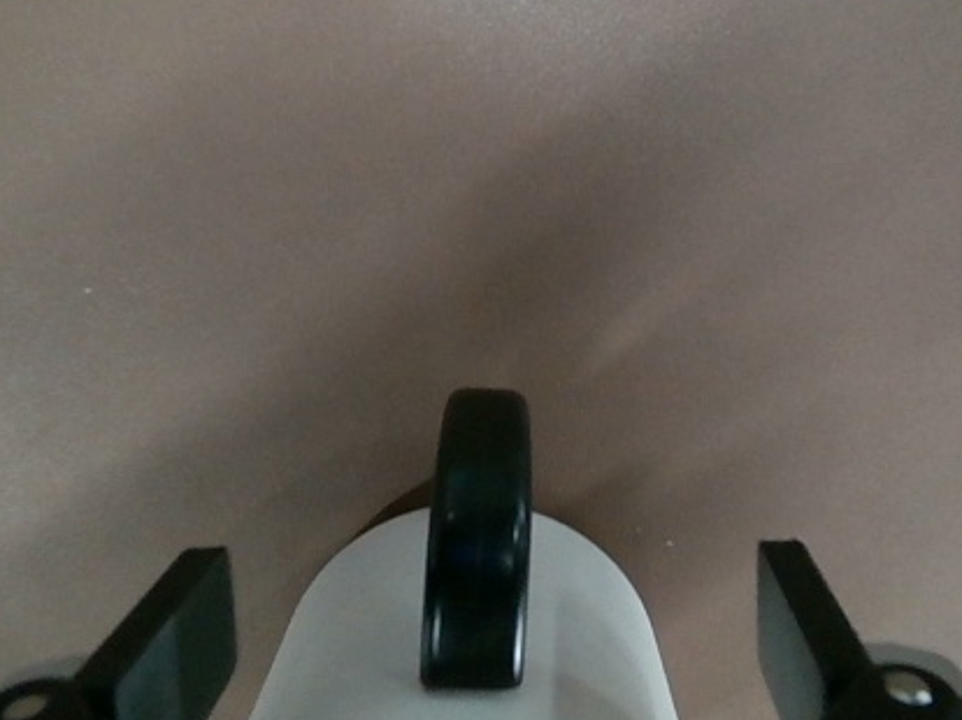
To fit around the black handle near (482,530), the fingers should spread 17 mm.
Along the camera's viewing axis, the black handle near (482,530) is 145 mm out.
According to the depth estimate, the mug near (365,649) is 158 mm from the camera.
